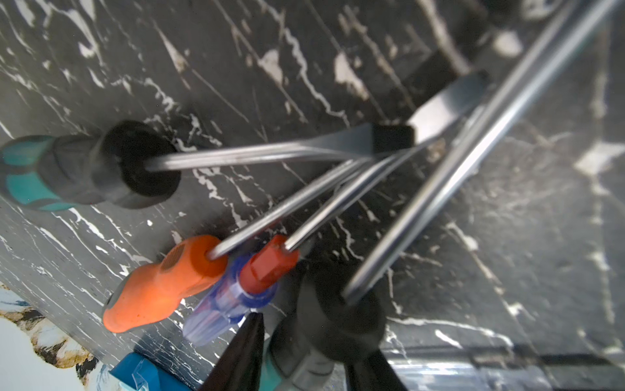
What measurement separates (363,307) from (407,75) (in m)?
0.060

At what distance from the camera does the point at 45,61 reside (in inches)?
3.49

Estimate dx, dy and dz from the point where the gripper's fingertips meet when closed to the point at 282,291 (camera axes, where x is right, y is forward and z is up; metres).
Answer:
(-0.011, 0.009, 0.009)

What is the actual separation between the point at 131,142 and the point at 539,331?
0.139m

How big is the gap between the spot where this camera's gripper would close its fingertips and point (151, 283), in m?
0.070

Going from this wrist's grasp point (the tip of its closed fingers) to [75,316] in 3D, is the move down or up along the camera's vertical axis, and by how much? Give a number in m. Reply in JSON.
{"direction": "down", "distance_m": 0.091}

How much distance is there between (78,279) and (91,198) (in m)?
0.199

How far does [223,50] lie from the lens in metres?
0.062

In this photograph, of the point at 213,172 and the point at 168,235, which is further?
the point at 168,235

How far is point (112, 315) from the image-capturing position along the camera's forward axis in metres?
0.113

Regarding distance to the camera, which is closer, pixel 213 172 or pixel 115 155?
pixel 115 155

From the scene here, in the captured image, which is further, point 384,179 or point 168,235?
point 168,235

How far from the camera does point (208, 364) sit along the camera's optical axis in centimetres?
18.7

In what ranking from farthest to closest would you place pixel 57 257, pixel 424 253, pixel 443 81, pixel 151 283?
pixel 57 257 > pixel 151 283 > pixel 424 253 > pixel 443 81

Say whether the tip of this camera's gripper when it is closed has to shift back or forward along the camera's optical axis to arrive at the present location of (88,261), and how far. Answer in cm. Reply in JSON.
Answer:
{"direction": "forward", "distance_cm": 8.1}

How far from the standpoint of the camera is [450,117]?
48 millimetres

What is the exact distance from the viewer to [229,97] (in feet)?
0.224

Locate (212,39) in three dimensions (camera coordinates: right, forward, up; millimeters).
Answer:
(-26, 62, 42)

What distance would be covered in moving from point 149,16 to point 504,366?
16.1 cm

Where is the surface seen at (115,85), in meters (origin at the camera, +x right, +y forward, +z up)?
(-0.070, 0.082, 0.039)

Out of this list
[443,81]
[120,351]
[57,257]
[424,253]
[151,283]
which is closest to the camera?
[443,81]

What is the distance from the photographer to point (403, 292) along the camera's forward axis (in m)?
0.080

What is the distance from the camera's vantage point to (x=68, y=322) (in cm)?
31.6

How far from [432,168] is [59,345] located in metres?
0.681

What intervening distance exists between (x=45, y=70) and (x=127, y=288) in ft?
0.311

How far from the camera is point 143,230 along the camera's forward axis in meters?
0.123

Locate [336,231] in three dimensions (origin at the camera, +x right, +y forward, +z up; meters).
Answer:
(0.012, 0.078, -0.011)
